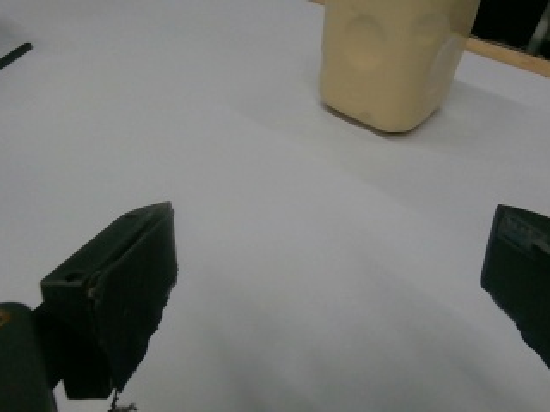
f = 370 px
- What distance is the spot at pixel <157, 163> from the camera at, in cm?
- In camera coordinates, the spot at pixel <157, 163> has a depth of 24.8 centimetres.
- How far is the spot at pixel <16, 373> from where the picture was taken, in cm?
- Looking through the camera, the spot at pixel <16, 373> is about 5.2 centimetres away.
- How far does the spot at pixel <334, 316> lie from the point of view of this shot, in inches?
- The spot at pixel <334, 316> has a depth from the camera of 6.7 inches.
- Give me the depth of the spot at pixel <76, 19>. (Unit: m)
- The spot at pixel <76, 19> sits 0.429 metres from the camera.
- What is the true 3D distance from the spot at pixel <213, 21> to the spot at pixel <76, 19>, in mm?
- The distance separating the spot at pixel <213, 21> and the spot at pixel <76, 19> is roughly 154 millimetres.
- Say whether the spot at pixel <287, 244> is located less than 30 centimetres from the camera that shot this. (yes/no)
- Yes.
